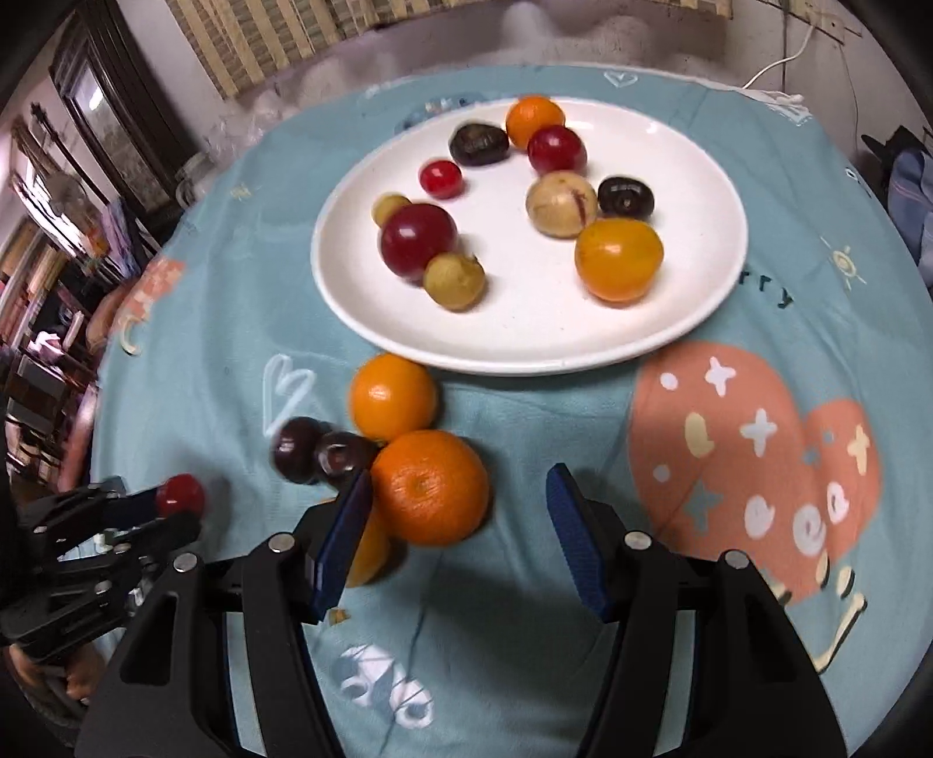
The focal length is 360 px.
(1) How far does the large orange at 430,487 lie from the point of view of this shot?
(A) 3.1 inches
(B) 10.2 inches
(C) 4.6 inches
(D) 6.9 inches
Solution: C
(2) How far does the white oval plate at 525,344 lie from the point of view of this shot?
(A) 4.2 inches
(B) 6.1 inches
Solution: B
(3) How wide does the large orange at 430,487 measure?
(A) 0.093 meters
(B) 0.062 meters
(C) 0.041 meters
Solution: C
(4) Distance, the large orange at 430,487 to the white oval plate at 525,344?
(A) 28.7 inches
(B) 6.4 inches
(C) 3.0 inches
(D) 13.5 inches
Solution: C
